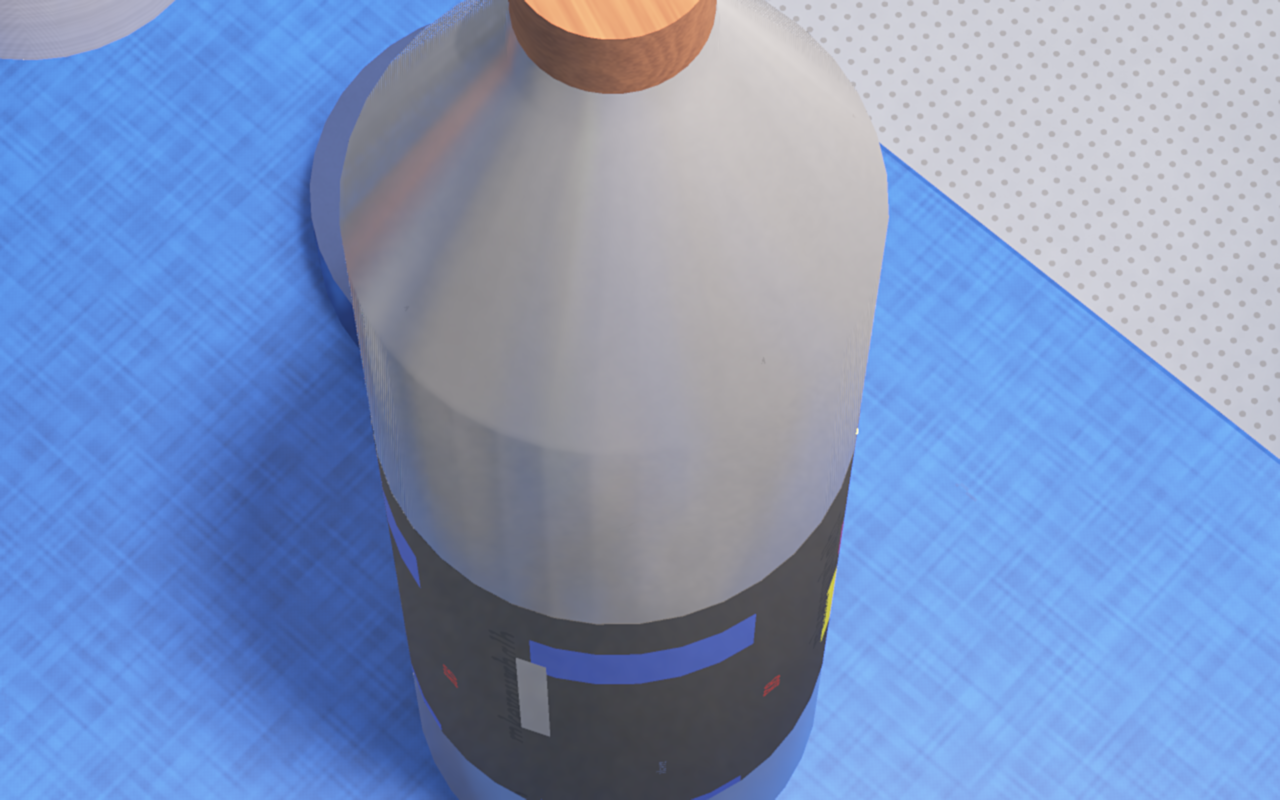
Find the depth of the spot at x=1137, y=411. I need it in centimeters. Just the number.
81.6
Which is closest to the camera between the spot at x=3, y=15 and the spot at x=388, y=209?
spot at x=388, y=209
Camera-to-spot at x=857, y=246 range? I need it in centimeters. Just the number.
56.5
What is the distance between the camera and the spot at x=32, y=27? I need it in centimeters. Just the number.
83.7
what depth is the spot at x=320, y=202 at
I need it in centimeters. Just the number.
80.9
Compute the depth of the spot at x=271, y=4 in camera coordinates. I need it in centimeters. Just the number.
85.7
